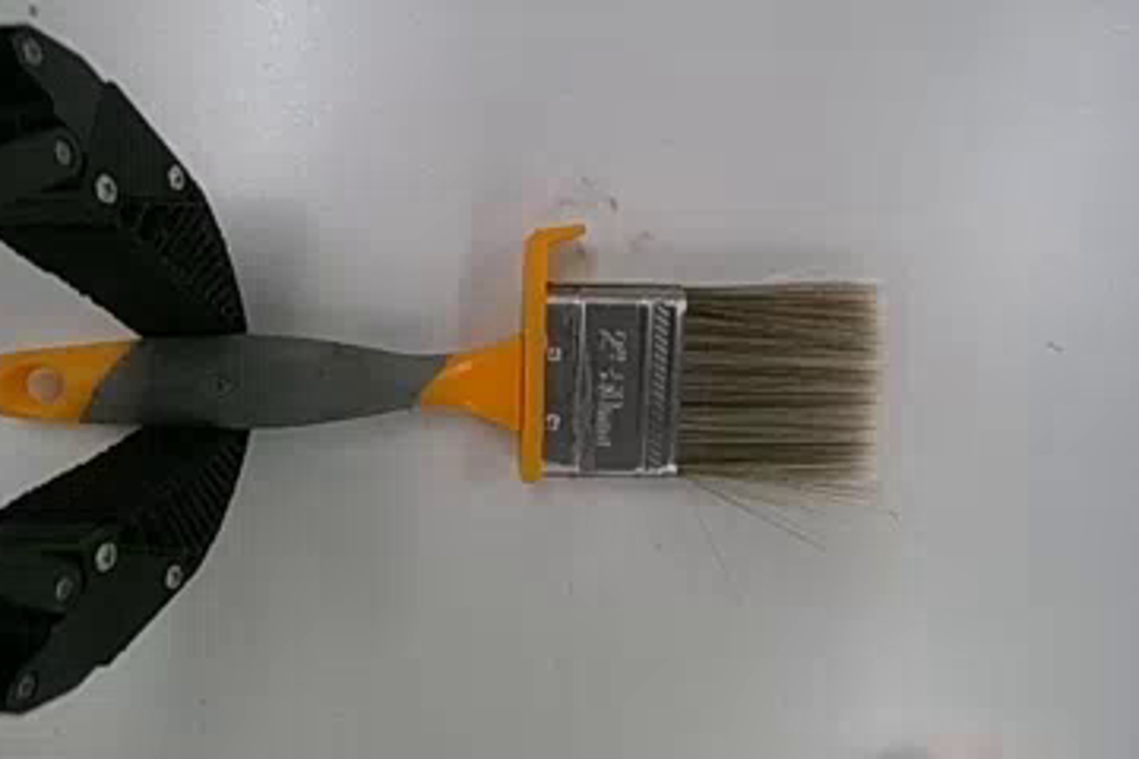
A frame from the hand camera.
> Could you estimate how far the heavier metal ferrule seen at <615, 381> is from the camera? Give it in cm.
The camera is 17.0 cm from the heavier metal ferrule seen at <615, 381>.
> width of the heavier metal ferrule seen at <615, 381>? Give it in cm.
Approximately 3.2 cm.
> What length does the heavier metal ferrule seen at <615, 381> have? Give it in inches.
1.9 in.
